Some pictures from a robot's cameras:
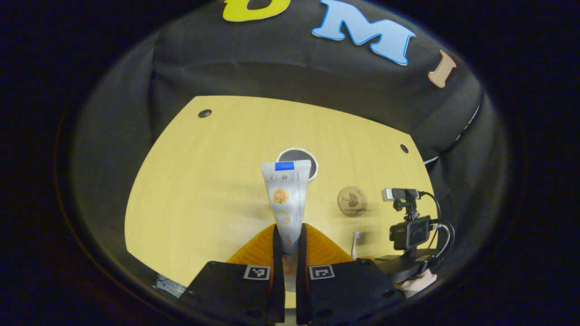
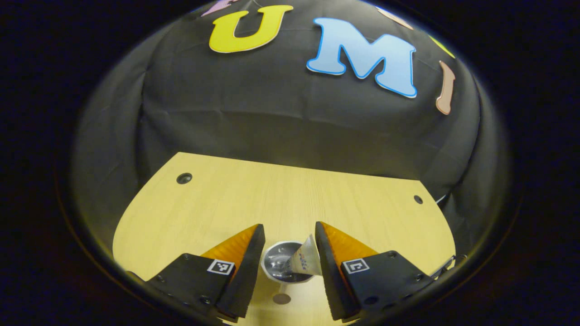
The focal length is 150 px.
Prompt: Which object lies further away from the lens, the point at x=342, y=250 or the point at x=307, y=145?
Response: The point at x=307, y=145 is deeper.

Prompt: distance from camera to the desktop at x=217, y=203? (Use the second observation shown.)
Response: About 33.1 cm from the camera.

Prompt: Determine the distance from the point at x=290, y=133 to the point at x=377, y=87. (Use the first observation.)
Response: Somewhere around 46.7 cm.

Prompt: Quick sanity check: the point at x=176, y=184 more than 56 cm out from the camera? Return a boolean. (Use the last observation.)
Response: false

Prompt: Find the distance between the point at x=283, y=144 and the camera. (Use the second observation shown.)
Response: The depth is 51.1 cm.

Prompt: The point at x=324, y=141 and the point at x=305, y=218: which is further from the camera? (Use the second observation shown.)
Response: My answer is the point at x=324, y=141.

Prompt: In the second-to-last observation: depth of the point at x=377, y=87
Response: I'd estimate 45.9 cm.

